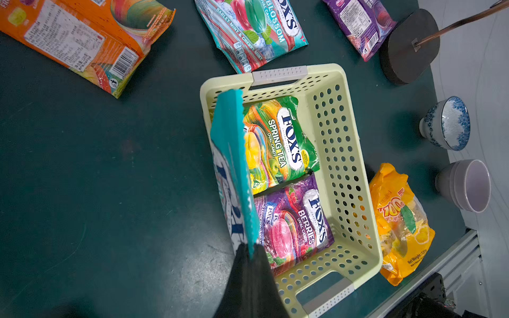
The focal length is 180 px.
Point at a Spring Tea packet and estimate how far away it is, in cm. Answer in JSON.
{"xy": [280, 149], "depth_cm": 27.7}
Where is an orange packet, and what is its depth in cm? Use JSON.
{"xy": [405, 232], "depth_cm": 32.6}
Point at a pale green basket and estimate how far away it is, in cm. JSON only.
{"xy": [352, 257], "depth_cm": 28.4}
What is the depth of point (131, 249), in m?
0.229
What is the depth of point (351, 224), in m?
0.297
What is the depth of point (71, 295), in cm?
20.7
